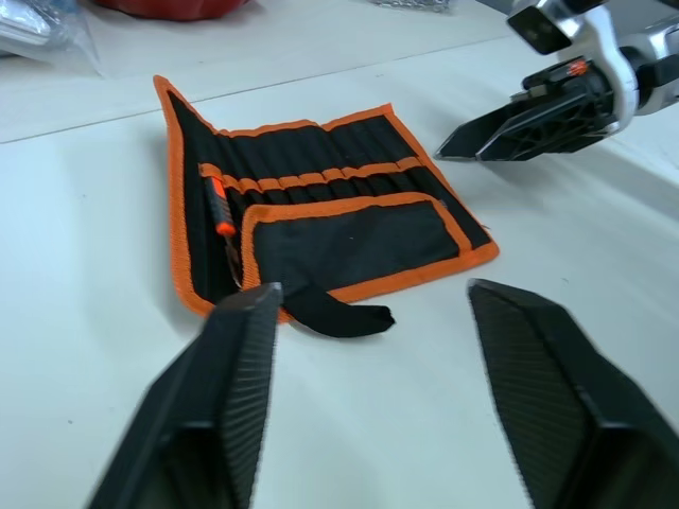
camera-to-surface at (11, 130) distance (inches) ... 10.4
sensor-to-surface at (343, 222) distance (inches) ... 9.8
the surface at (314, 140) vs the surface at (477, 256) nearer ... surface at (477, 256)
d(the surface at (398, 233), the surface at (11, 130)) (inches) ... 10.0
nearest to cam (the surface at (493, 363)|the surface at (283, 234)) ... surface at (493, 363)
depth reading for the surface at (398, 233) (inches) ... 10.0
